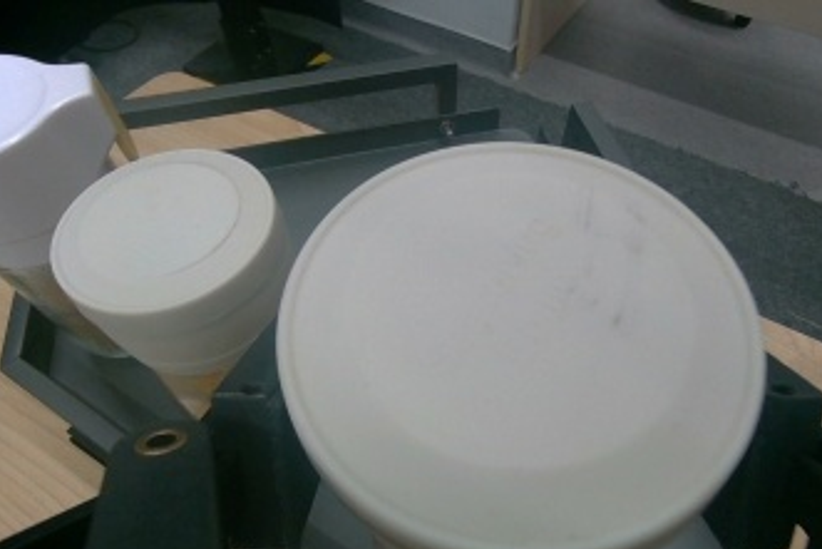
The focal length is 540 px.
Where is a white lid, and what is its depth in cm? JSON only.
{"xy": [522, 361], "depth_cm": 6.5}
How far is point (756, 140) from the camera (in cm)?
138.6
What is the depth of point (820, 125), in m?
1.42
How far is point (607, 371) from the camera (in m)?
0.07
